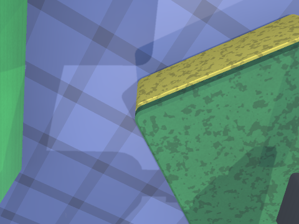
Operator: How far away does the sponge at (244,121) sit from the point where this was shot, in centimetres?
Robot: About 9.8 centimetres from the camera.
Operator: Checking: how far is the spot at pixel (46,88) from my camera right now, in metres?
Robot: It's 0.130 metres away.
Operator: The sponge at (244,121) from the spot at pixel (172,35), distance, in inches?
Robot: That's roughly 1.9 inches.
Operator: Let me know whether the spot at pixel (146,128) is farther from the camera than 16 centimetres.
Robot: nope
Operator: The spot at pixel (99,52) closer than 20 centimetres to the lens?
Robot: yep
